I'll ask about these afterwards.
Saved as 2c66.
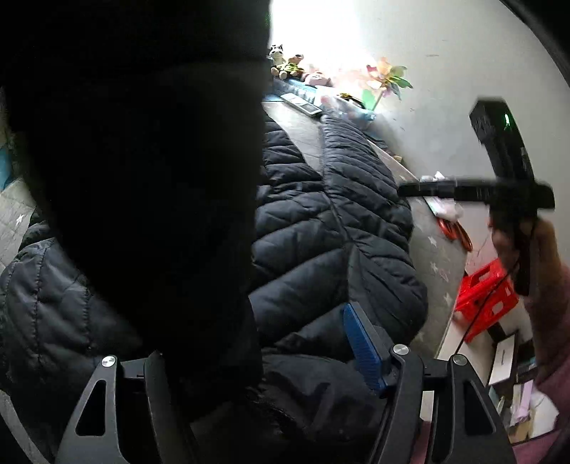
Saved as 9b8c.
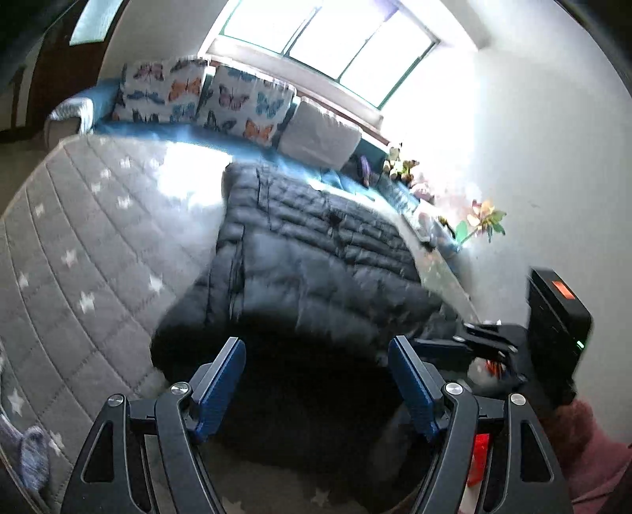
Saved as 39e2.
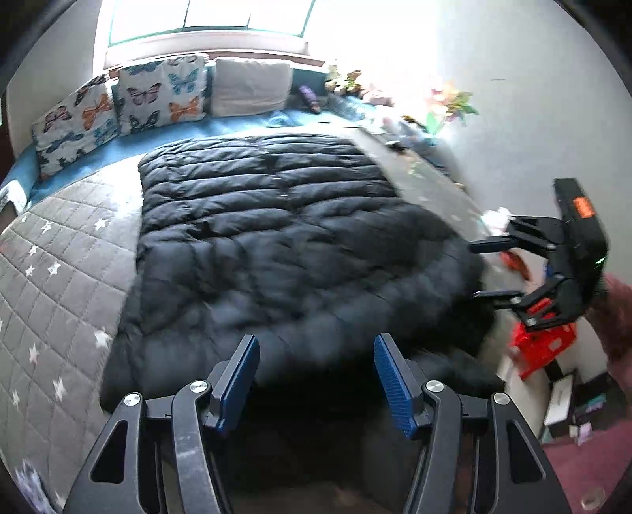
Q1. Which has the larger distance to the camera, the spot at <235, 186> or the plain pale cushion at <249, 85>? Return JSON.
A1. {"value": "plain pale cushion at <249, 85>"}

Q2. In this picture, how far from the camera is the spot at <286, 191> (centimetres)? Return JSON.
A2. {"value_cm": 36.6}

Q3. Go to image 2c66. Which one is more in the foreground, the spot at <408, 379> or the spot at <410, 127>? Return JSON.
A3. {"value": "spot at <408, 379>"}

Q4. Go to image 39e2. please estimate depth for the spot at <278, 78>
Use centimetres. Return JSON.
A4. {"value_cm": 140.3}

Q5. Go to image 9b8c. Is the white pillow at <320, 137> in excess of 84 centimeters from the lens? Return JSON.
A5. {"value": true}

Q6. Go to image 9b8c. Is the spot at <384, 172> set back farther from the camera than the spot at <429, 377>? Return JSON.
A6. {"value": true}

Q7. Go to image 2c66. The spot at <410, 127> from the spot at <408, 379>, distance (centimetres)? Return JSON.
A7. {"value_cm": 184.6}

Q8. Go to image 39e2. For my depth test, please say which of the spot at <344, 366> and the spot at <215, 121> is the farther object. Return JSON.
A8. {"value": "spot at <215, 121>"}

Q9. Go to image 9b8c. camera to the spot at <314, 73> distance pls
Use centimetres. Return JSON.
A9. {"value_cm": 180.2}

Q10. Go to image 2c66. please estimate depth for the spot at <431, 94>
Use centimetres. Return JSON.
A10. {"value_cm": 103.3}

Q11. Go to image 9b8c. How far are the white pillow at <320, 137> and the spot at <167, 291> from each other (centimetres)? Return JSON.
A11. {"value_cm": 184.3}

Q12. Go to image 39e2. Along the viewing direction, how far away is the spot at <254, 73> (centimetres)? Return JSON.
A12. {"value_cm": 127.3}

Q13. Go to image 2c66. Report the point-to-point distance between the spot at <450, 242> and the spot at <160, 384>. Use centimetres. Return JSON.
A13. {"value_cm": 54.4}

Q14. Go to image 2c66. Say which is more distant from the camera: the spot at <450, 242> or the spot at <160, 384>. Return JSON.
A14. {"value": "spot at <450, 242>"}

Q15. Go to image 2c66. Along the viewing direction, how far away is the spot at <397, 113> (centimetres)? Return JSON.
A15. {"value_cm": 133.7}

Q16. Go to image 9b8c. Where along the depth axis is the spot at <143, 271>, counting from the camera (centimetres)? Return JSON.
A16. {"value_cm": 25.1}

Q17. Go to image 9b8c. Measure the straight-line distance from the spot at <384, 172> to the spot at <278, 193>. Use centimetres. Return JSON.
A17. {"value_cm": 210.4}

